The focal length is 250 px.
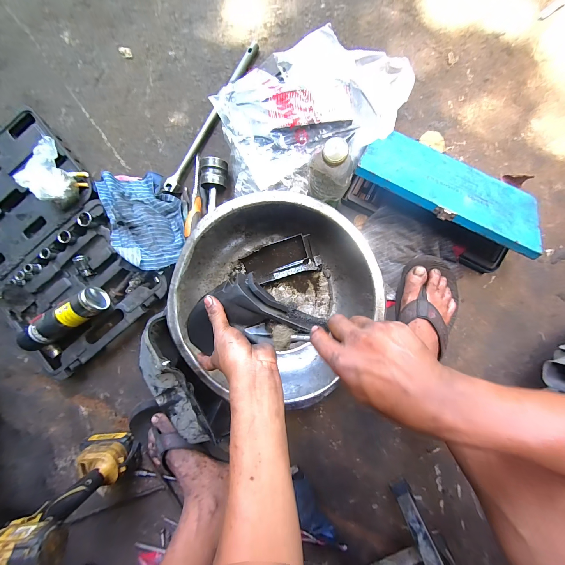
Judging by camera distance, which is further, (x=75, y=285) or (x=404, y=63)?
(x=75, y=285)

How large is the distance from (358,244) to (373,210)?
4.63 inches

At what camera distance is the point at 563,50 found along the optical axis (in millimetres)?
479

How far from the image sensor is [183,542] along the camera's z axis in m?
0.39

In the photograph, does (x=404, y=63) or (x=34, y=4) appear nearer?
(x=404, y=63)

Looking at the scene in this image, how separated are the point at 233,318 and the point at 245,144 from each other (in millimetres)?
320

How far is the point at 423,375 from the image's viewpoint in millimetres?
205

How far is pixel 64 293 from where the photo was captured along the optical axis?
20.31 inches

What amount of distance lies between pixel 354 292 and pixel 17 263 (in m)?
0.70

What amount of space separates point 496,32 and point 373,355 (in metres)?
0.71

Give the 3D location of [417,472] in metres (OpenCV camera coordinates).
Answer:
(0.278, 0.390, 0.508)

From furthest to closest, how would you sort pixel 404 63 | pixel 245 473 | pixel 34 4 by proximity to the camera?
pixel 34 4 → pixel 404 63 → pixel 245 473

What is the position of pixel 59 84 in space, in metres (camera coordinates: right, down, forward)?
(-0.494, -0.437, 0.547)

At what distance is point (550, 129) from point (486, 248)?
278 mm

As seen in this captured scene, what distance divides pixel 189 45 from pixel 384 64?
1.343 feet

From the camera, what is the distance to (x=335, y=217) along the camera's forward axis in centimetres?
40.4

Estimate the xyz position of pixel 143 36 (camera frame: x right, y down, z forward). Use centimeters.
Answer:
(-30.3, -53.4, 53.8)

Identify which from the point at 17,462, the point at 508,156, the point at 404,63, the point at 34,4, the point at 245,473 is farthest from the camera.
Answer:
the point at 17,462

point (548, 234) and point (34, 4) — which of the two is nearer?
point (548, 234)

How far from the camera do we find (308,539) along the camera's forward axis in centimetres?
47.4

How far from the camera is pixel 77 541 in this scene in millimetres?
593

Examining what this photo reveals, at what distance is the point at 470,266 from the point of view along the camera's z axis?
1.570ft

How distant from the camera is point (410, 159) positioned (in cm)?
43.2
